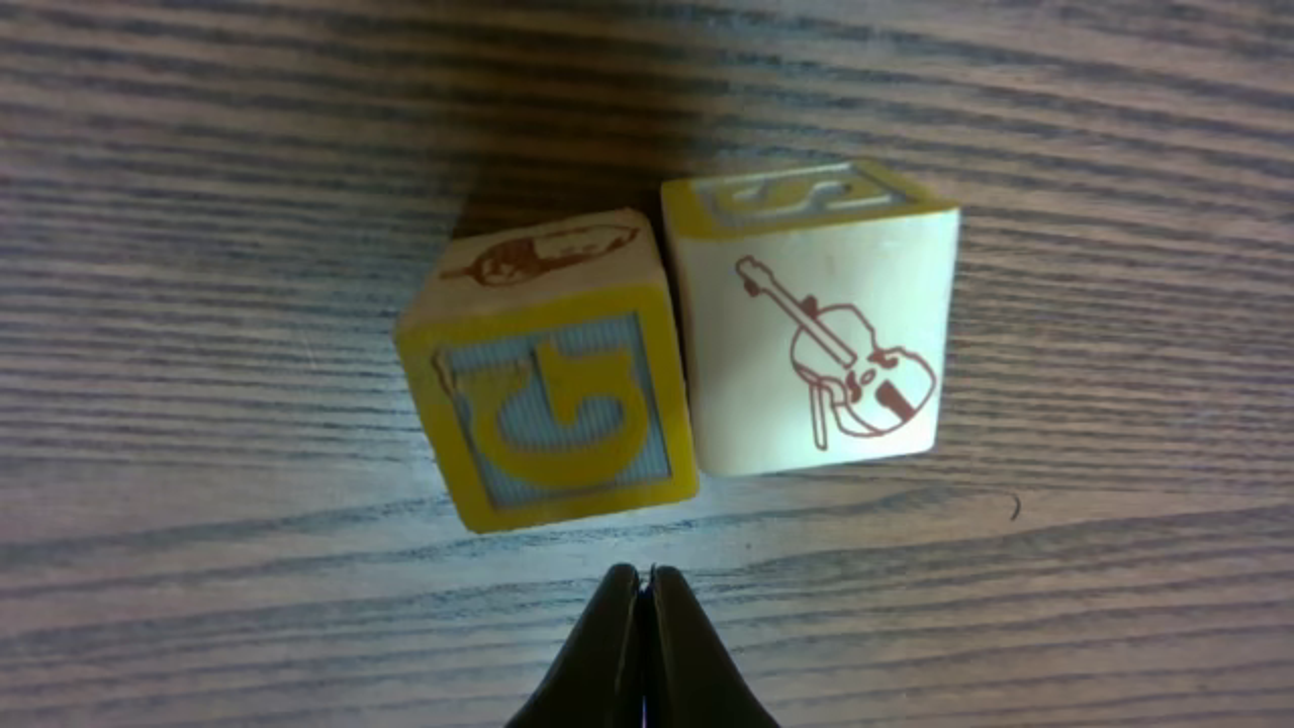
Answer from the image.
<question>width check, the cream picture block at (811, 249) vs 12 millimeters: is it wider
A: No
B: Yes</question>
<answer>B: Yes</answer>
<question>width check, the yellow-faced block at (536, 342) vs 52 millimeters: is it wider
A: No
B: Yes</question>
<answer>A: No</answer>
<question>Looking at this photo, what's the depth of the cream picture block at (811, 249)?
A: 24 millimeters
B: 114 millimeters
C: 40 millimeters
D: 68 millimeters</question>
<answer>D: 68 millimeters</answer>
